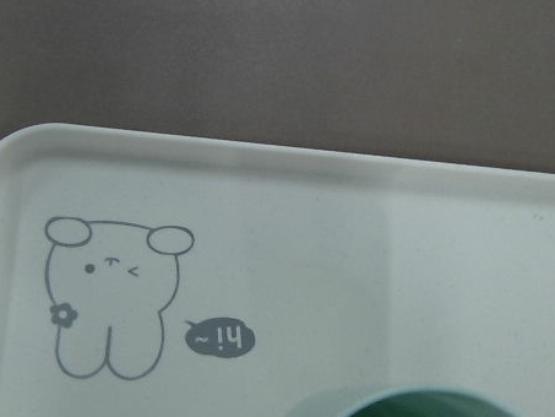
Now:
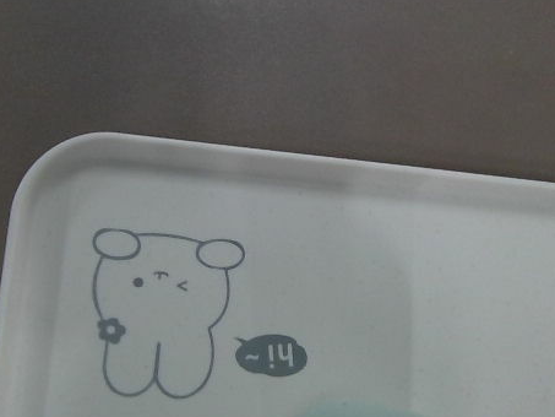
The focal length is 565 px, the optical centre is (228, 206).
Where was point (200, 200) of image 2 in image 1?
[150, 188]
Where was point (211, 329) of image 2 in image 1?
[161, 312]
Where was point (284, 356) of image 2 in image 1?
[233, 338]
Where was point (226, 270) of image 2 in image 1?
[176, 256]
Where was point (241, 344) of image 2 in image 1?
[191, 326]
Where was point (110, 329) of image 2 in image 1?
[62, 313]
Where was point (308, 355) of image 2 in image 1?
[256, 336]
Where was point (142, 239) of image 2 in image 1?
[94, 227]
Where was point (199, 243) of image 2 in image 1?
[149, 230]
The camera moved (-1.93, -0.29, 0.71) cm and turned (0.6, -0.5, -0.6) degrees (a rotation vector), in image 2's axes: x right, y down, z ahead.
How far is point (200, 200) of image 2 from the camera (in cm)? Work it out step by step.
Same point in image 1: (150, 188)
Lens distortion: small
Corrected for the turn = (150, 188) rotated by (-0.6, 0.5, 0.6) degrees = (155, 193)
Disparity in x = 155 − 200 = -45 px
Pixels from centre = 155 − 228 = -73 px
Depth = (focal length × move right − pixels from centre × move ahead) ÷ disparity = (565 × (-1.93) − (-73) × 0.71) ÷ (-45) = (-1090.45 − (-51.83)) ÷ (-45) = -1038.62 ÷ (-45) = 23.1 cm
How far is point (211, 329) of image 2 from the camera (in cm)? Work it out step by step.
Same point in image 1: (161, 312)
Lens distortion: small
Corrected for the turn = (161, 312) rotated by (-0.6, 0.5, 0.6) degrees = (165, 317)
Disparity in x = 165 − 211 = -46 px
Pixels from centre = 165 − 228 = -63 px
Depth = (focal length × move right − pixels from centre × move ahead) ÷ disparity = (565 × (-1.93) − (-63) × 0.71) ÷ (-46) = (-1090.45 − (-44.73)) ÷ (-46) = -1045.72 ÷ (-46) = 22.7 cm
